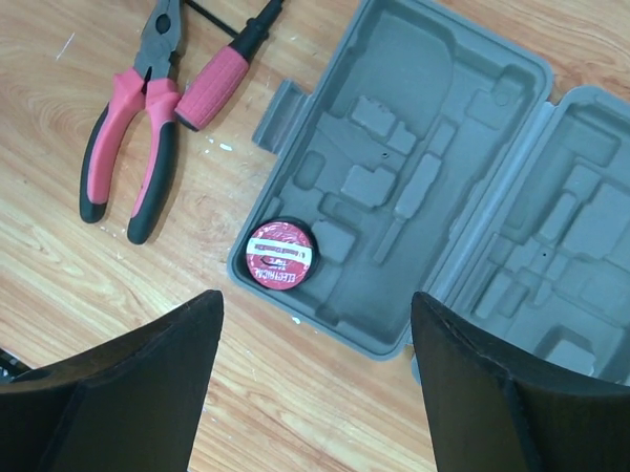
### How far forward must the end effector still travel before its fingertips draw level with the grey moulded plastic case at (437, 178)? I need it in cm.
11.8

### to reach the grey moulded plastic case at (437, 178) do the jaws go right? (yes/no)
yes

